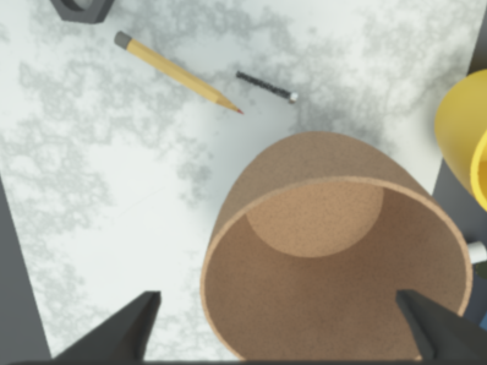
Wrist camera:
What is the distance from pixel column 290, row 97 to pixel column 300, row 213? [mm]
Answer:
90
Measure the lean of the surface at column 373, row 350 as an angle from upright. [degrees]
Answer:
1
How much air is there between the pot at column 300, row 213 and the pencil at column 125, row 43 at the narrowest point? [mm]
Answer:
27
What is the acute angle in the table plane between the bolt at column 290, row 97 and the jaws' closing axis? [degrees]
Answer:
22
